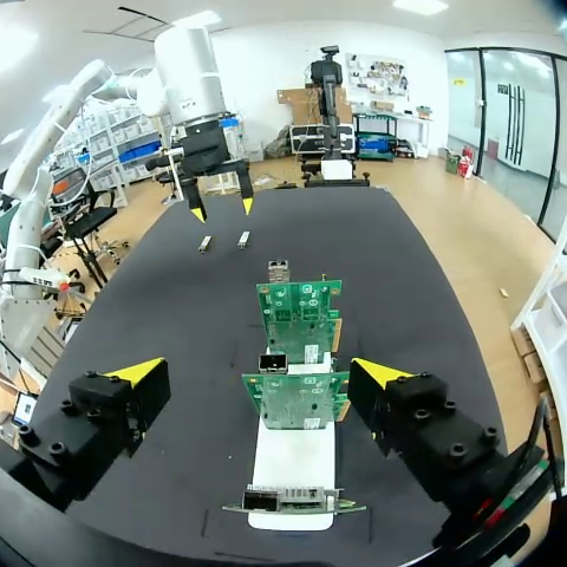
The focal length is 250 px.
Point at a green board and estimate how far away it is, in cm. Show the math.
Location: (300, 318)
Edge pixels: (264, 324), (336, 321)
Size in the image = sqrt((336 - 264)**2 + (324 - 321)**2) = 72 px
True size ~ 6.3 cm
Depth = focal length * true size / size in the image = 250 * 6.3 / 72 = 21.9 cm
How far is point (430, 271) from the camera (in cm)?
37.6
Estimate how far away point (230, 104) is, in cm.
297.8
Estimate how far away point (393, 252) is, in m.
0.43
